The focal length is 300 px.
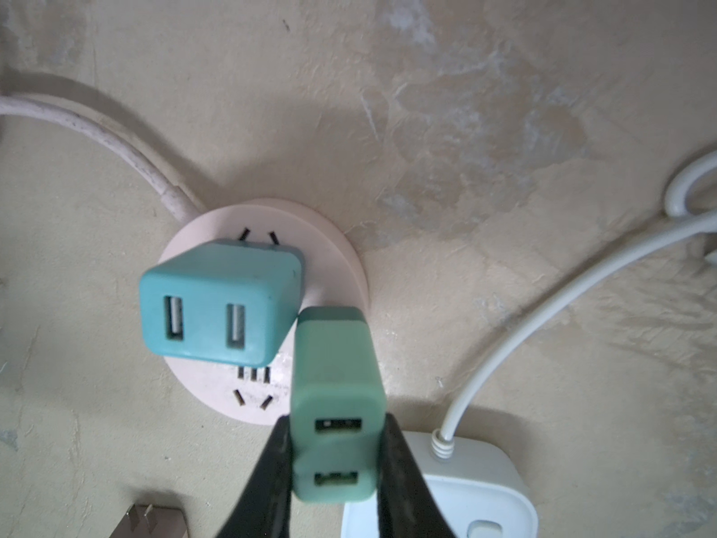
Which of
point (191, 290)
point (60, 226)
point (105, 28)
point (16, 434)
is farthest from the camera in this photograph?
point (16, 434)

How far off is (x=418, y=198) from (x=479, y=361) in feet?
0.287

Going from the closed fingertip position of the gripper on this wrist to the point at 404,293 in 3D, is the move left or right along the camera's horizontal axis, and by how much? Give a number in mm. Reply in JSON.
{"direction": "right", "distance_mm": 32}

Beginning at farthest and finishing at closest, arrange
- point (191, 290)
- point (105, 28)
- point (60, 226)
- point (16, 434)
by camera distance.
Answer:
1. point (16, 434)
2. point (60, 226)
3. point (105, 28)
4. point (191, 290)

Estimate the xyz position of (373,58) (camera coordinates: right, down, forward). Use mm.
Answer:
(6, -85, 131)

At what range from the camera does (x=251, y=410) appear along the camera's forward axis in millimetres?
145

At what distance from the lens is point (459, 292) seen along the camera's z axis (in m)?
0.158

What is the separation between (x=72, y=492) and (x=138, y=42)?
0.278 meters

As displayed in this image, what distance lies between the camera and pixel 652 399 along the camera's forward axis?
0.172 m

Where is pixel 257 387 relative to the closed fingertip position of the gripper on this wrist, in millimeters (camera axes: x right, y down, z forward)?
(-39, 3, 47)

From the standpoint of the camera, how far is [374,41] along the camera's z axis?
0.129 metres

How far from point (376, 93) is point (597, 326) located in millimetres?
151

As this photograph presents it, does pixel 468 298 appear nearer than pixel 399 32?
No

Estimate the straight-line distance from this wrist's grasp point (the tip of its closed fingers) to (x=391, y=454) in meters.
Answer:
0.028

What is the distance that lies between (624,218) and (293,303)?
6.01 inches

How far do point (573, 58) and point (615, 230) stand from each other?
0.073 m

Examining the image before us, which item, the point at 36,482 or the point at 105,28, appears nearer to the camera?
the point at 105,28

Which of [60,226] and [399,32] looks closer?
[399,32]

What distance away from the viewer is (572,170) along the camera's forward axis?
142mm

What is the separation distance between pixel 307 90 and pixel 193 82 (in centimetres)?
5.3

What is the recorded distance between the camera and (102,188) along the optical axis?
146 millimetres

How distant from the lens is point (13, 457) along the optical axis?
0.196 metres

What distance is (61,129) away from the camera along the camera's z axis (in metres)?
0.139

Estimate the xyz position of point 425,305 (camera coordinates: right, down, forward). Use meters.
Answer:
(0.033, 0.017, 0.160)

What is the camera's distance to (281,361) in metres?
0.137

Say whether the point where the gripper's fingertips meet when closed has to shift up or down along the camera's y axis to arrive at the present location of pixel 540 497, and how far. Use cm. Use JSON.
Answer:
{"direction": "down", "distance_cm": 7.7}

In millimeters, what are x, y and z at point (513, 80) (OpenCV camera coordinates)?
(65, -75, 133)
